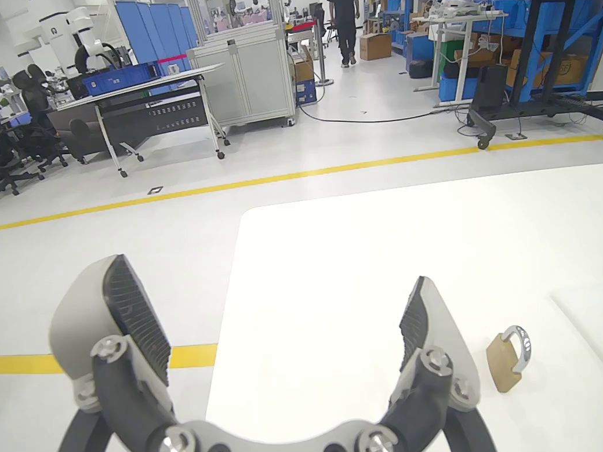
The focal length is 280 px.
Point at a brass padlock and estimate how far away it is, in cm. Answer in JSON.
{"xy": [505, 364], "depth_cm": 24.0}
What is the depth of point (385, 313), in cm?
32.6
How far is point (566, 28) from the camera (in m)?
1.691
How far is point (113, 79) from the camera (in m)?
2.267
